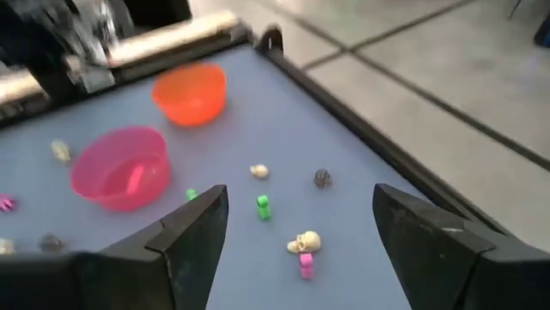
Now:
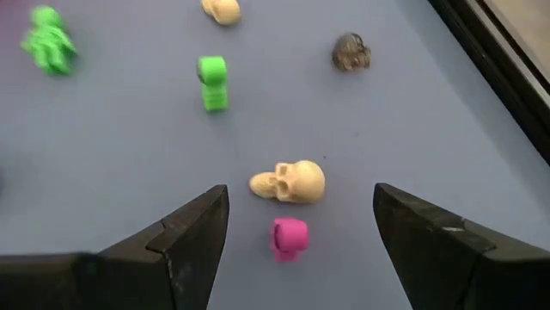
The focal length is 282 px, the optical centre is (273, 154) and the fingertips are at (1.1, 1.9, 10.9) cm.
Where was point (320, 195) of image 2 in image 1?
[319, 245]
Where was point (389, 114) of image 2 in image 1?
[348, 204]
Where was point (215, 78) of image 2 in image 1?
[264, 204]
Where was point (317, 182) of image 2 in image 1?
[315, 238]
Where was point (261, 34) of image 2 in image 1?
[280, 178]
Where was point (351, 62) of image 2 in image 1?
[323, 183]
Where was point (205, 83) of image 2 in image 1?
[260, 206]
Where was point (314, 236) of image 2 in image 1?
[321, 266]
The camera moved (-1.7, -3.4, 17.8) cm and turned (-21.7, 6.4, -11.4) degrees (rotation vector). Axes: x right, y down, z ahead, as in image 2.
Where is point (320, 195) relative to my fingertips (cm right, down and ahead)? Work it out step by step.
Match in image 1: (319, 245)
Lens distortion: small
Corrected for the turn = (319, 245) rotated by (21.7, -6.4, 11.4) degrees = (278, 139)
Parallax in y = 139 - 195 = -56 px
Pixels from centre = 139 - 154 = -15 px
Depth = (focal length * move down - pixels from centre * move ahead) / parallax = (282 * (-3.4) - (-15) * 17.8) / (-56) = (-958.8 - (-267)) / (-56) = -691.8 / (-56) = 12.4 cm
Right of the camera = (x - centre x) * depth / focal length = (320 - 273) * 12.4 / 282 = 2.1 cm
Down from the camera = (y - centre y) * depth / focal length = (195 - 154) * 12.4 / 282 = 1.8 cm
Offset = (right, down, depth) - fingertips = (2.1, 1.8, 12.4) - (1.1, 1.9, 10.9) = (1.0, -0.1, 1.5) cm
Between the fingers? maybe
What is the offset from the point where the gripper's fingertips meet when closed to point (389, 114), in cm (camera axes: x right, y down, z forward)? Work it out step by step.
Match in image 1: (348, 204)
Lens distortion: small
Corrected for the turn = (348, 204) rotated by (21.7, -6.4, 11.4) degrees = (314, 107)
Parallax in x = 314 - 389 = -75 px
Pixels from centre = 314 - 273 = 41 px
Depth = (focal length * move right - pixels from centre * move ahead) / parallax = (282 * (-1.7) - 41 * 17.8) / (-75) = (-479.4 - 729.8) / (-75) = -1209.2 / (-75) = 16.1 cm
Right of the camera = (x - centre x) * depth / focal length = (389 - 273) * 16.1 / 282 = 6.6 cm
Down from the camera = (y - centre y) * depth / focal length = (114 - 154) * 16.1 / 282 = -2.3 cm
Offset = (right, down, depth) - fingertips = (6.6, -2.3, 16.1) - (1.1, 1.9, 10.9) = (5.5, -4.2, 5.2) cm
Between the fingers? no
